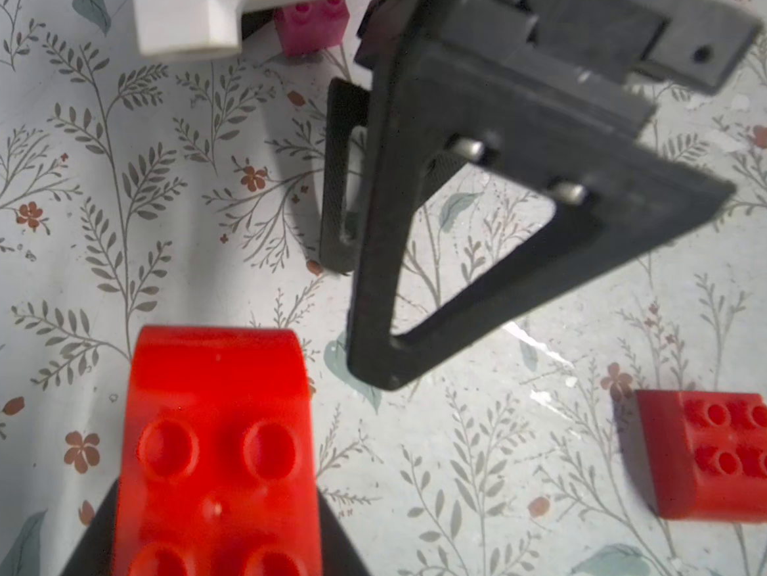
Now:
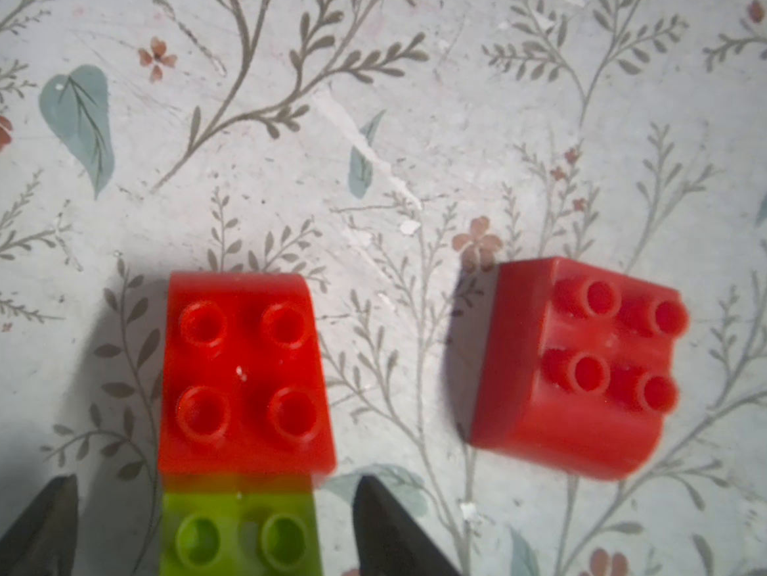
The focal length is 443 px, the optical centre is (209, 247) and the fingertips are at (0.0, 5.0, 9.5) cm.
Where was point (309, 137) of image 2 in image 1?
[490, 340]
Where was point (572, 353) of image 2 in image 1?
[712, 451]
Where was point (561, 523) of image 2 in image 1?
[741, 558]
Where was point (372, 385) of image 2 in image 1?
[584, 492]
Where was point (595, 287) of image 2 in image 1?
[712, 408]
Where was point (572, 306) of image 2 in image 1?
[700, 421]
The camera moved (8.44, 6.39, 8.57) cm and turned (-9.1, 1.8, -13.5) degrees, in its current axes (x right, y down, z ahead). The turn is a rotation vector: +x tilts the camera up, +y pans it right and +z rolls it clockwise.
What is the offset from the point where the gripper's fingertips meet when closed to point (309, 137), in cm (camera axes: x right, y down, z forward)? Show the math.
Same point in image 1: (490, 340)
Lens distortion: small, but non-square pixels can throw off triangulation
Depth by eye ≈ 12.4 cm
Right of the camera ≈ 2.8 cm
Down from the camera ≈ -2.9 cm
Offset = (right, down, depth) − fingertips = (2.8, -2.9, 12.4) − (0.0, 5.0, 9.5) = (2.8, -7.9, 2.9) cm
Between the fingers? no
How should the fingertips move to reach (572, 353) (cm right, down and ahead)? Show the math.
Same point in image 1: (712, 451)
Lens distortion: small, but non-square pixels can throw off triangulation
Depth by eye ≈ 9.9 cm
Right of the camera ≈ 8.2 cm
Down from the camera ≈ 2.2 cm
Offset = (right, down, depth) − fingertips = (8.2, 2.2, 9.9) − (0.0, 5.0, 9.5) = (8.2, -2.8, 0.4) cm
Between the fingers? no
